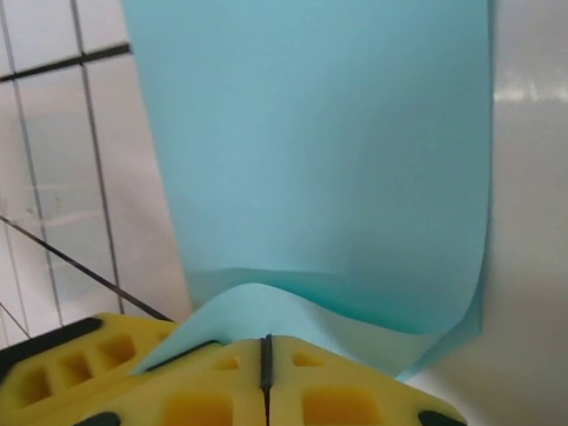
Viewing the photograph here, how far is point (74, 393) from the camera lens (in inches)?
4.86

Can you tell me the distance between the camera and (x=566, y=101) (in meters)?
0.067

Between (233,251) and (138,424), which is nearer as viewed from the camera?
(138,424)

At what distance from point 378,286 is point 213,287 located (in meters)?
0.064

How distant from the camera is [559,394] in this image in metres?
0.079

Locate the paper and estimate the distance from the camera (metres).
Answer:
(316, 117), 0.100 metres

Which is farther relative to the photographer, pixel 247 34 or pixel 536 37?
pixel 247 34

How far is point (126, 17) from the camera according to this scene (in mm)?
147

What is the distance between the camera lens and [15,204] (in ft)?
1.007

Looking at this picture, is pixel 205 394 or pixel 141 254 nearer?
pixel 205 394

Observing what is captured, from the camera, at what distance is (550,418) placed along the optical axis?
0.265 ft

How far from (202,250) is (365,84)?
0.078m

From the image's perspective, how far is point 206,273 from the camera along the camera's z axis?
0.483 ft

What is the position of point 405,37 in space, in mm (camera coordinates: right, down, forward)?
(21, -31, 81)

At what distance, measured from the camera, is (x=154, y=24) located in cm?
13.6

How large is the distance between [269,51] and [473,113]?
4.9cm

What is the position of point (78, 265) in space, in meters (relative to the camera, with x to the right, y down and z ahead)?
(-0.109, 0.028, 0.241)

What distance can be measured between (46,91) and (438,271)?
20.5 centimetres
